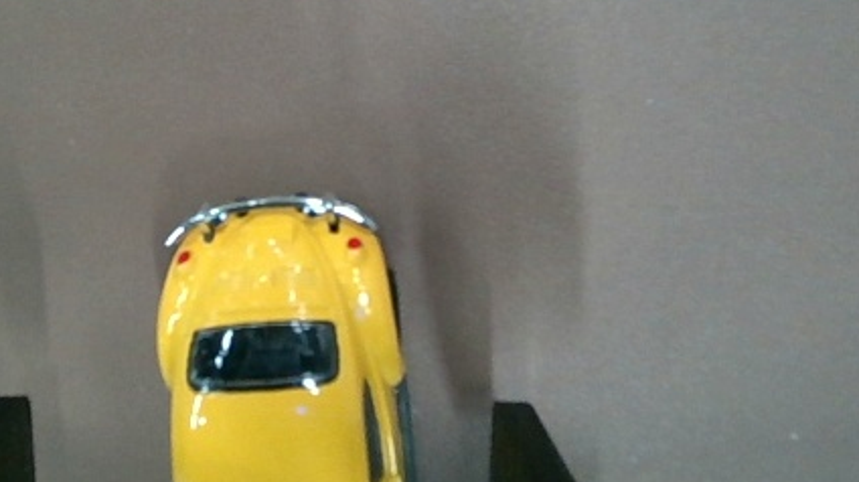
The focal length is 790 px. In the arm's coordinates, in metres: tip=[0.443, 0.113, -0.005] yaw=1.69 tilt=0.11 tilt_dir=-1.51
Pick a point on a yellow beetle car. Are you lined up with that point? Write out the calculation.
Yellow beetle car: pixel (278, 454)
Going straight down, the gripper lands at: (269, 420)
Offset right in the picture ~ 0.007 m
Offset up in the picture ~ 0.011 m, ignoring height (the point only appears below the landing spot because of the viewpoint)
Picture right, in the arm's axes = (cos(yaw), sin(yaw)) = (cos(1.69), sin(1.69)) = (-0.119, 0.993)
Picture up, in the arm's axes = (-sin(yaw), cos(yaw)) = (-0.993, -0.119)
Move = offset right * picture right + offset up * picture up = 0.007 * (-0.119, 0.993) + 0.011 * (-0.993, -0.119) = (-0.012, 0.006) m
Goal = tip + move = (0.443, 0.113) + (-0.012, 0.006) = (0.431, 0.119) m
Distance to move = sqrt((-0.012)**2 + 0.006**2) = 0.013 m
Lined up (within 0.02 m)? 0.013 < 0.02, so yes
